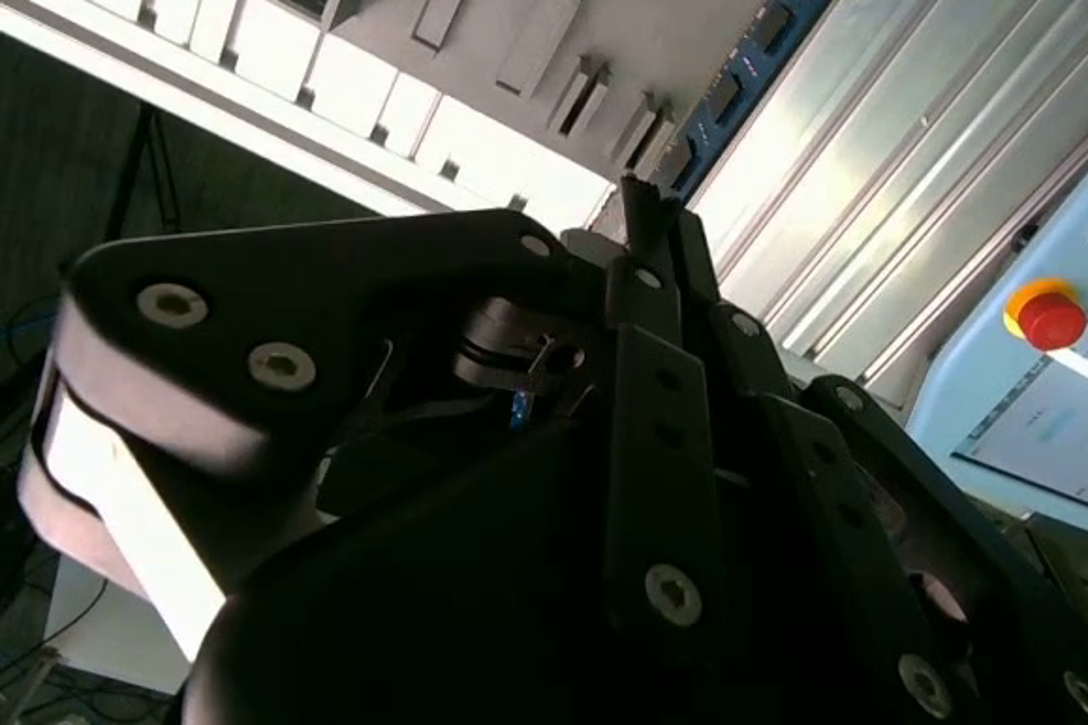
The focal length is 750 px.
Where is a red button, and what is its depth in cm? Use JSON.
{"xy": [1049, 320], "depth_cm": 36.7}
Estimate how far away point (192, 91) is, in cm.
37.1
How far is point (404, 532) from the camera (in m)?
0.07
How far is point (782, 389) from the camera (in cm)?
11.5
